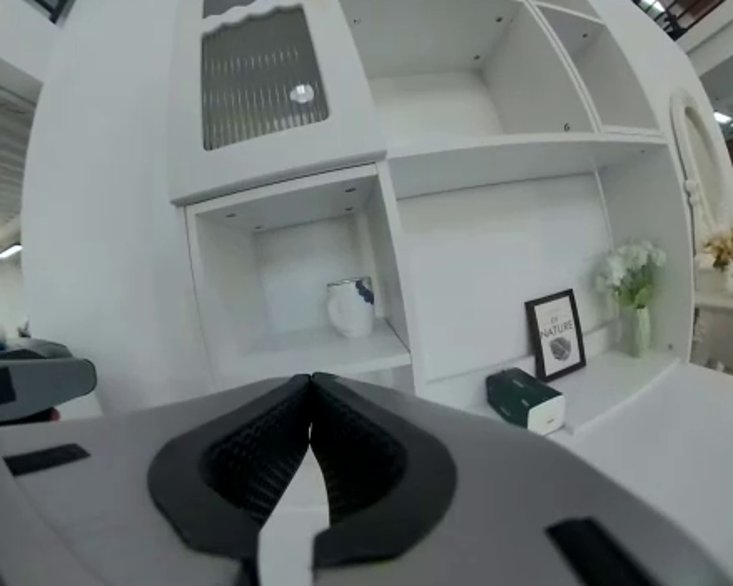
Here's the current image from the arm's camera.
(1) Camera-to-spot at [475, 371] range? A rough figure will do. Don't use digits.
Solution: Fifty-nine centimetres.
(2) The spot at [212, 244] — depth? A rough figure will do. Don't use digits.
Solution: Thirty-two centimetres.
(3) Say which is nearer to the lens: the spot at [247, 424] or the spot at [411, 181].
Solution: The spot at [247, 424].
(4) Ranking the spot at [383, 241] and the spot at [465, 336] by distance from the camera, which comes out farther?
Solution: The spot at [465, 336].
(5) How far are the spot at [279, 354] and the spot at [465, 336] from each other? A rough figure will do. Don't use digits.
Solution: Forty-one centimetres.
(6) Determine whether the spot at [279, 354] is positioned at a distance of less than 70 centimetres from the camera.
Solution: Yes.
